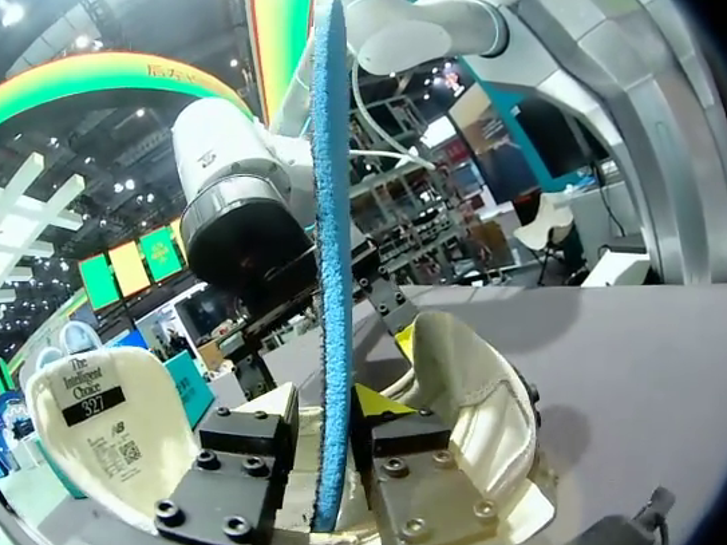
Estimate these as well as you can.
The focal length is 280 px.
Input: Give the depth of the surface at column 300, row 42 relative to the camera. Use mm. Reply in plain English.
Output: In this image, the depth of the surface at column 300, row 42 is roughly 2988 mm.
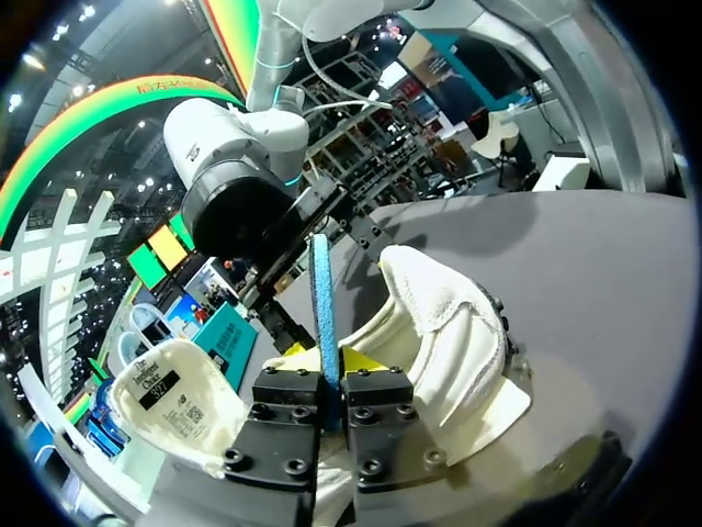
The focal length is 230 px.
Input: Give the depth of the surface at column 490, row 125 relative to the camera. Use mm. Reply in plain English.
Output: In this image, the depth of the surface at column 490, row 125 is roughly 1541 mm.
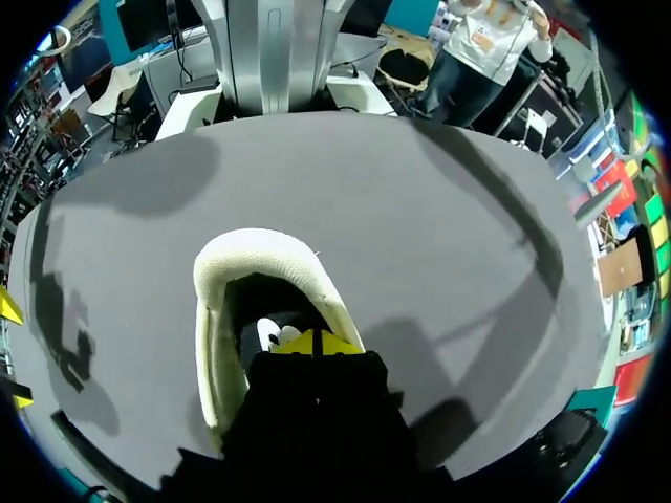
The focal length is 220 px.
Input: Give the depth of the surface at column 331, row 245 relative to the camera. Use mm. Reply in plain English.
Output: In this image, the depth of the surface at column 331, row 245 is roughly 201 mm.
